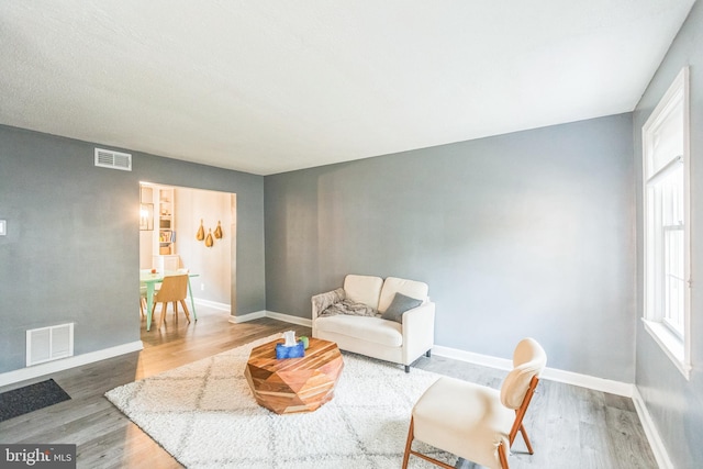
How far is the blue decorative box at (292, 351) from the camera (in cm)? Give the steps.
Endpoints: (275, 350), (305, 348)
Real size ≈ 25.9 cm
Apparent size = √((305 - 275)² + (350 - 348)²) = 30 px
Focal length ≈ 320 px
Distance from the camera = focal length · real size / apparent size = 320 · 25.9 / 30 = 276.3 cm
